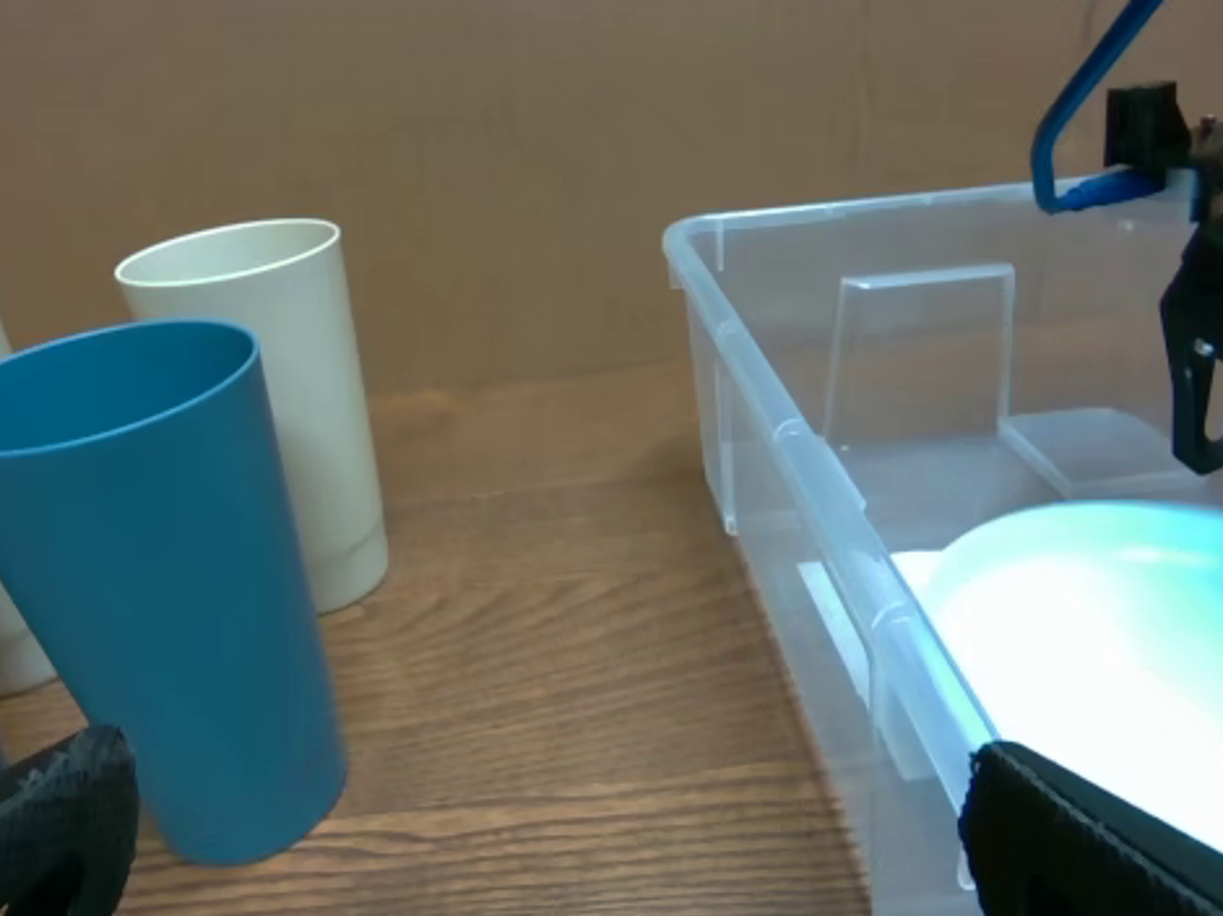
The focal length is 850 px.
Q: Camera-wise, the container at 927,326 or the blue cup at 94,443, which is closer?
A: the blue cup
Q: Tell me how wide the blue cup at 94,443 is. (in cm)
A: 7.6cm
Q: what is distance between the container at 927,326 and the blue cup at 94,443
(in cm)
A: 39.6cm
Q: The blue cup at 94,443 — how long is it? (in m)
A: 0.177m
